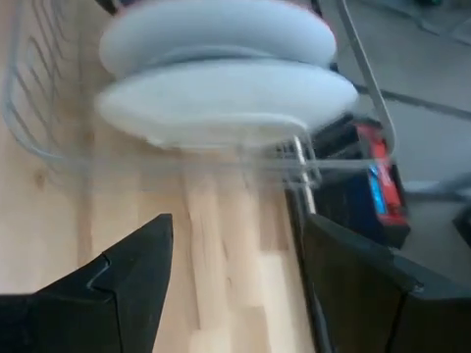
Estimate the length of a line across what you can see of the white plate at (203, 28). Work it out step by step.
Actual span: about 17.0 cm
Edge pixels: (101, 40), (329, 29)
Span in the image = sqrt((329 - 101)^2 + (40 - 29)^2) = 228 px
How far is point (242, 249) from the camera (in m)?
0.355
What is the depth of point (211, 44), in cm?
22.2
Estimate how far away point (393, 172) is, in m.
1.172
